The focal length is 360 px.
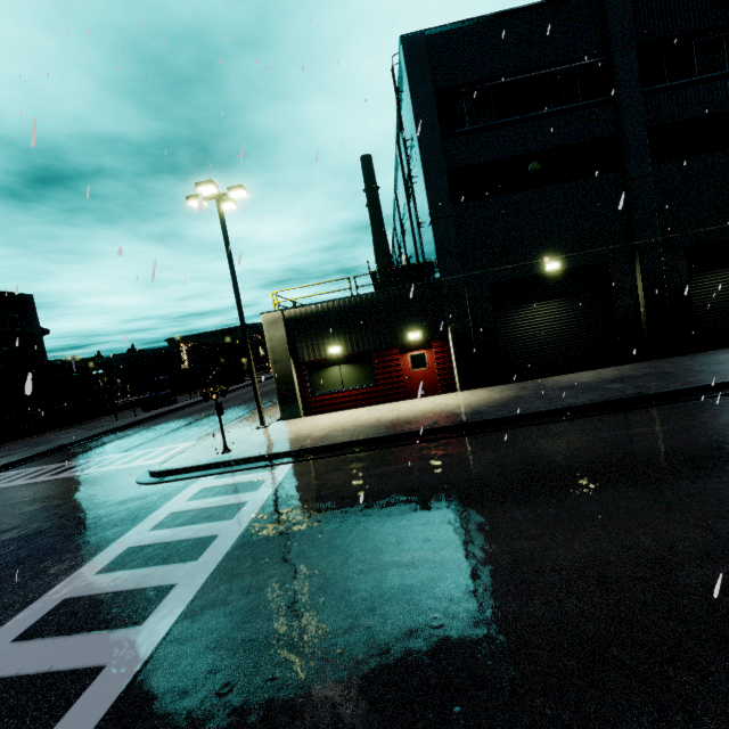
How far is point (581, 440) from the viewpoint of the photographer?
845cm

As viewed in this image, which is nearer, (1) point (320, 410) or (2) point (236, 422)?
(1) point (320, 410)

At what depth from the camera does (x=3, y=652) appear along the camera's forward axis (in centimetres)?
471

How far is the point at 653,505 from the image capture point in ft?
17.7

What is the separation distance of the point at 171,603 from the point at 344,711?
321 cm

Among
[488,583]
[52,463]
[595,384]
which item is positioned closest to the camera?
[488,583]

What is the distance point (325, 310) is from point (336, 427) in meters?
5.65

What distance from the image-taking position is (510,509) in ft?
19.6

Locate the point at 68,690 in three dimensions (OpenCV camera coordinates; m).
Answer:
(-3.17, 3.50, 3.91)

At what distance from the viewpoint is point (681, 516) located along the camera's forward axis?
500 centimetres

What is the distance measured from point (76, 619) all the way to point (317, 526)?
357cm

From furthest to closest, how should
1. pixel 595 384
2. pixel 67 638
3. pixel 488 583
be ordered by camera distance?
1. pixel 595 384
2. pixel 67 638
3. pixel 488 583

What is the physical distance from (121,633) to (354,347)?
41.3 ft

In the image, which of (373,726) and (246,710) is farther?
(246,710)

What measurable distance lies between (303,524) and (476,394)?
32.2 feet

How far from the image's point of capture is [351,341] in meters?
16.2

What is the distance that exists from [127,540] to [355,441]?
5896 mm

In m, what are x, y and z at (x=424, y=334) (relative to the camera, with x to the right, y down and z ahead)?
(2.62, -1.32, 15.99)

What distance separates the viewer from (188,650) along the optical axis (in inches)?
164

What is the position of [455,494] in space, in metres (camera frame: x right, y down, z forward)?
(1.70, 2.45, 6.85)

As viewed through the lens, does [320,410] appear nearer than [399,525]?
No

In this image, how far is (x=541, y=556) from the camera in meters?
4.70

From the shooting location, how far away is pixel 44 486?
1320 cm
